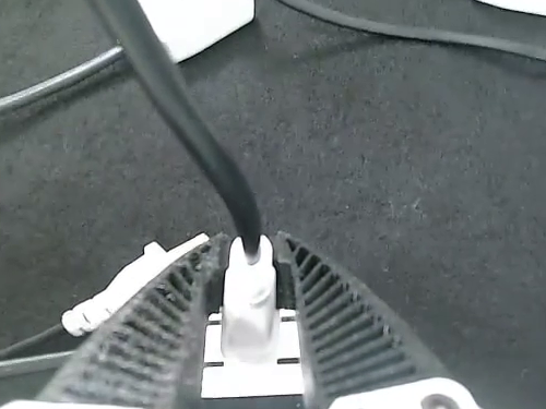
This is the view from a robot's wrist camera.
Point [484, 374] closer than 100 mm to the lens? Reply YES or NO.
NO

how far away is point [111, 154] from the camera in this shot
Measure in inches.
Around 7.5 in.

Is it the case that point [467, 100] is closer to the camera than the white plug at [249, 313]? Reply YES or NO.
NO

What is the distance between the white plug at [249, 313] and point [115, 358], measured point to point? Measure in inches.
Close to 1.5 in.

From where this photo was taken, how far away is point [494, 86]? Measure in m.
Roughly 0.198 m from the viewpoint.

